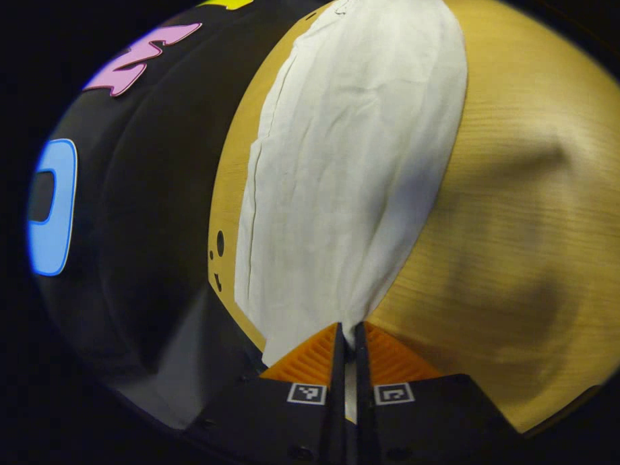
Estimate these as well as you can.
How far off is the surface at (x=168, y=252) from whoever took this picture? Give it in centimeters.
It's roughly 47.9cm from the lens.
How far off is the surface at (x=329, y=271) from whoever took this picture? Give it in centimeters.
It's roughly 15.2cm from the lens.
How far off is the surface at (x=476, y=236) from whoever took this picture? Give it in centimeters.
It's roughly 7.9cm from the lens.
